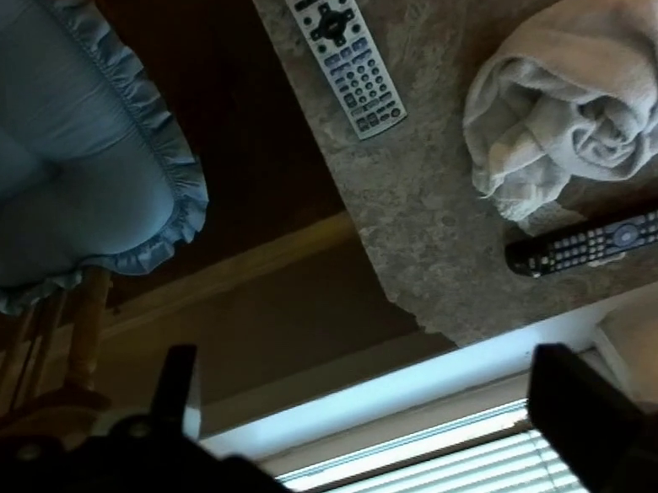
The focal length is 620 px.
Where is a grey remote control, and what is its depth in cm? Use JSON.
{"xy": [347, 61], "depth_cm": 54.1}
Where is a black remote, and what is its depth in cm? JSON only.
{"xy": [612, 230], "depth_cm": 65.6}
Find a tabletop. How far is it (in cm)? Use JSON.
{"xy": [434, 255], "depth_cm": 70.3}
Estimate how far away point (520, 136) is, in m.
0.563
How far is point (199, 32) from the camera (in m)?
1.072
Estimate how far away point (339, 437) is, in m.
0.990
